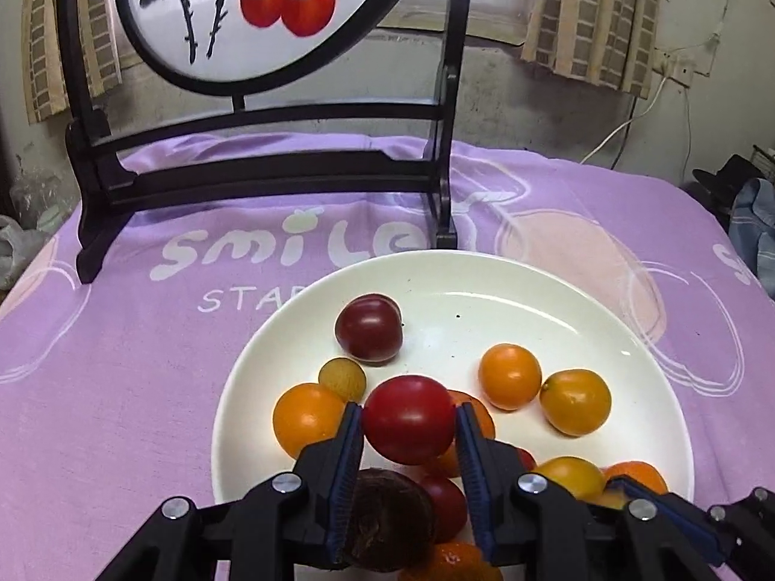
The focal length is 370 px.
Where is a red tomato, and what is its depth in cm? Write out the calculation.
Location: (407, 414)
Edges: (362, 418), (454, 421)
Span in pixels = √((454 − 362)² + (421 − 418)²) = 92 px
Actual span ≈ 2.9 cm
Depth = focal length × actual span ÷ span in pixels = 370 × 2.9 ÷ 92 = 11.7 cm
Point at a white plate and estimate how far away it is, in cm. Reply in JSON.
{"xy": [461, 303], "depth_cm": 24.8}
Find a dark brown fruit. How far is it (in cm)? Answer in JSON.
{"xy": [391, 528], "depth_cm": 11.9}
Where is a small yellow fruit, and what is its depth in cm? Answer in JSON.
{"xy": [341, 376], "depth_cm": 18.6}
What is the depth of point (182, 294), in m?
0.244
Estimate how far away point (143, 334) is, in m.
0.218
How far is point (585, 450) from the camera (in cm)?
18.9
